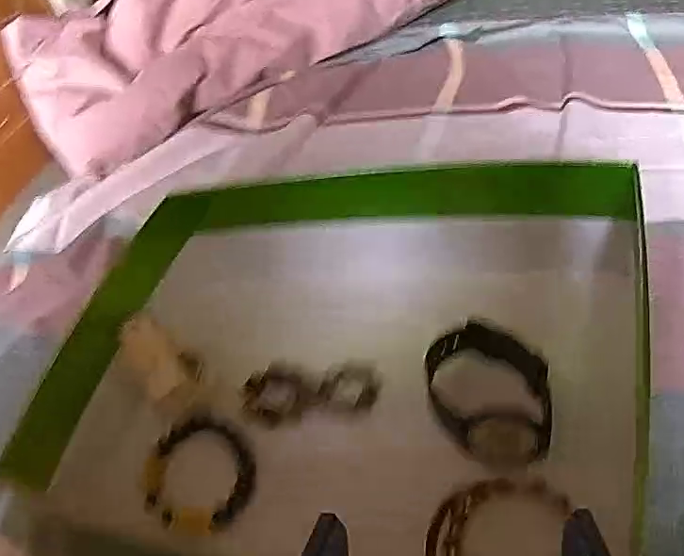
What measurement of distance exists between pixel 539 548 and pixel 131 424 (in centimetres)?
23.7

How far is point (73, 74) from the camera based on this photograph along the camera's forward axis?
607 mm

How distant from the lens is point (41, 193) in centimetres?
67.1

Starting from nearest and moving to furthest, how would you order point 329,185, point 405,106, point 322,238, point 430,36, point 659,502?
point 659,502, point 329,185, point 322,238, point 405,106, point 430,36

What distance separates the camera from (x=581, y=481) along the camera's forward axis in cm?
21.1

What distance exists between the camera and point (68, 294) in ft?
1.522

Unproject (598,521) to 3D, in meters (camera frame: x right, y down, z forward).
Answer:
(0.098, 0.093, 0.194)

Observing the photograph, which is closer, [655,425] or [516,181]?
[655,425]

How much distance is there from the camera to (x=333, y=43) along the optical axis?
2.100ft

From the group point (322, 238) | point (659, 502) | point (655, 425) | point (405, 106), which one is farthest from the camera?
point (405, 106)

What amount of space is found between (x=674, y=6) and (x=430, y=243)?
55.4cm

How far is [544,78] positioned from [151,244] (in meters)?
0.363

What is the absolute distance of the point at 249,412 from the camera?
30.1cm

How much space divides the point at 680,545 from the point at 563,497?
0.052 m

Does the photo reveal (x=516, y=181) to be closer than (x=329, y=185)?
Yes

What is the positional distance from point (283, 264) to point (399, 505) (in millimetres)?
181

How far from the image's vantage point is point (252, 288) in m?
0.374

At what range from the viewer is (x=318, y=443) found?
0.272 meters

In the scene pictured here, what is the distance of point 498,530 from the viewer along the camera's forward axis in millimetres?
210

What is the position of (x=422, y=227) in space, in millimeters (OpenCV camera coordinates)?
(43, -28, 312)

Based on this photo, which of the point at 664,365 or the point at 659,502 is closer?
the point at 659,502

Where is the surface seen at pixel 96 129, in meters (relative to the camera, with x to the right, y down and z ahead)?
(-0.265, -0.164, 0.571)

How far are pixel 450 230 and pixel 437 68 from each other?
314 millimetres
